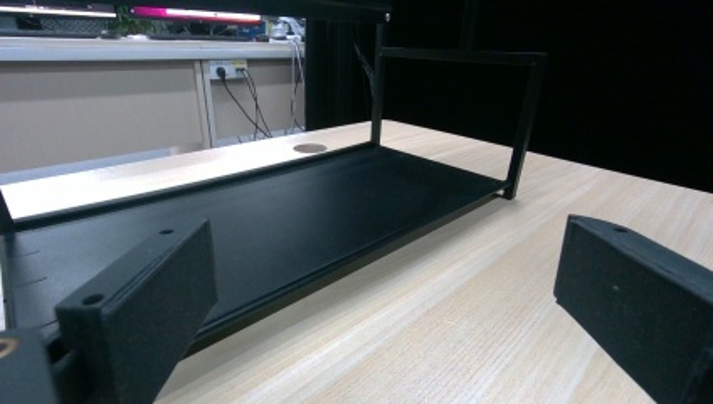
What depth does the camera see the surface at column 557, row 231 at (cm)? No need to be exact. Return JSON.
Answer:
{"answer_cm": 39}
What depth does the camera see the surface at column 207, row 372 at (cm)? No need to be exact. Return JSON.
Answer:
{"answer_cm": 20}
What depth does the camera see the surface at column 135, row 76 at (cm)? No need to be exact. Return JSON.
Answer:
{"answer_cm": 149}
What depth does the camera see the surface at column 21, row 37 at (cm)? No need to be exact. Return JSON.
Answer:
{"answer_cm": 132}
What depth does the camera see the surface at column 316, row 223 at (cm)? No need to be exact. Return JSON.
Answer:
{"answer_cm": 36}
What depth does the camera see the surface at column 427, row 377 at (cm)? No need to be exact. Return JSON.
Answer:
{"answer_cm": 21}
